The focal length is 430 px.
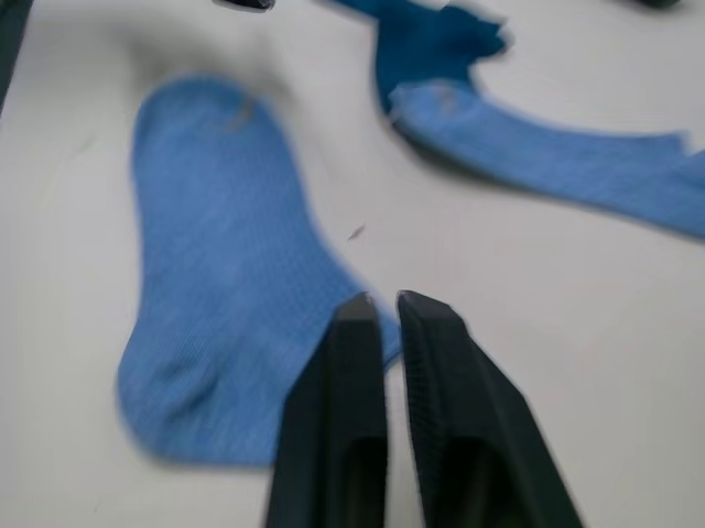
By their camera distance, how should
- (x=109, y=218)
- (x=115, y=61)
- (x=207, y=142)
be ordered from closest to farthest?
(x=109, y=218)
(x=207, y=142)
(x=115, y=61)

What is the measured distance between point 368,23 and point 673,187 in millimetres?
242

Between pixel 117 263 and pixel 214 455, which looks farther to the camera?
pixel 117 263

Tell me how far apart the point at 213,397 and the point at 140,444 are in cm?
2.5

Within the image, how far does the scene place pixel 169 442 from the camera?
132mm

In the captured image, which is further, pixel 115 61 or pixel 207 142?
pixel 115 61

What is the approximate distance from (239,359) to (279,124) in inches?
5.60

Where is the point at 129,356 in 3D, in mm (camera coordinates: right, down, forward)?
(-75, 32, 147)

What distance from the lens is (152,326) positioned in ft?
0.510

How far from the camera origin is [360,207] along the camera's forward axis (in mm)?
209

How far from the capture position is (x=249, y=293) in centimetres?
16.6

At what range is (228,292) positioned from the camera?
0.166 m

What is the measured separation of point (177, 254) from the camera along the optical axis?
0.177 meters

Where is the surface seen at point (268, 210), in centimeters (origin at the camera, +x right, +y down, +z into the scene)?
(-3.7, -2.4, 19.5)

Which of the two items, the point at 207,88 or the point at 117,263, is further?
the point at 207,88

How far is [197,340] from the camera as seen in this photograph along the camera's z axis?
151 millimetres

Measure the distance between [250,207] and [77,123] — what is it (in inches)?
4.64

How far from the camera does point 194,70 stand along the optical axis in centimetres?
27.1

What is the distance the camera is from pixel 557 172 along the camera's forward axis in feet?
0.758

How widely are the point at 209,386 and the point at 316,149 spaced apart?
0.141 m

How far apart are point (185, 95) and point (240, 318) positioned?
158mm

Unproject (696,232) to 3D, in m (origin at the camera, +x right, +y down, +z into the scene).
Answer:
(0.181, -0.016, 0.220)

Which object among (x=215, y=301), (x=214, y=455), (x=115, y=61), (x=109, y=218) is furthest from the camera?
(x=115, y=61)
